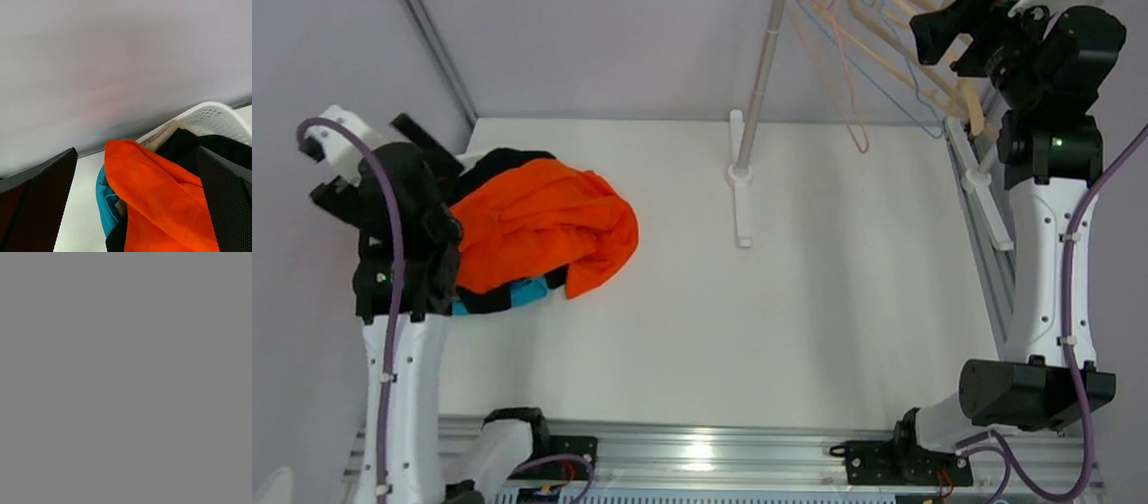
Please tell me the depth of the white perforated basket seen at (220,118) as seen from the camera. About 47.5 centimetres
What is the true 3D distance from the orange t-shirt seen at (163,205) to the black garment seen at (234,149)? About 20.3 centimetres
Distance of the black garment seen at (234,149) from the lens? About 38.0 centimetres
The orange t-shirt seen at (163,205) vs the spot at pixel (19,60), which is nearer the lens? The spot at pixel (19,60)
